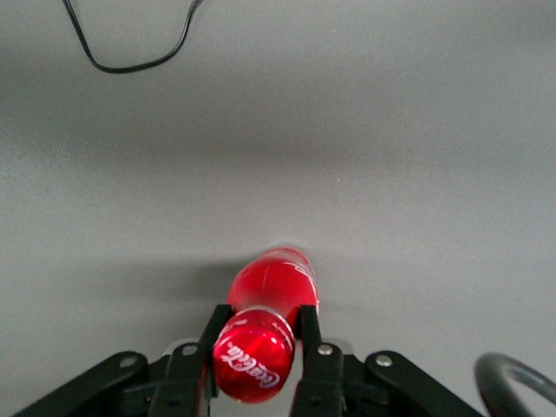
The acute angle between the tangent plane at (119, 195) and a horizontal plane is 0°.
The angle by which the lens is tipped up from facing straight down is 2°.
